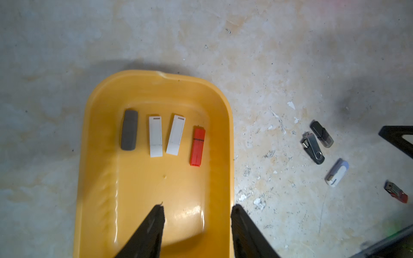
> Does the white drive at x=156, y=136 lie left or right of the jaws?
left
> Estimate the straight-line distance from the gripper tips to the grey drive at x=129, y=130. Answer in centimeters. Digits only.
15.8
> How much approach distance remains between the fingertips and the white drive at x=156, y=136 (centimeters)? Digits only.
12.4
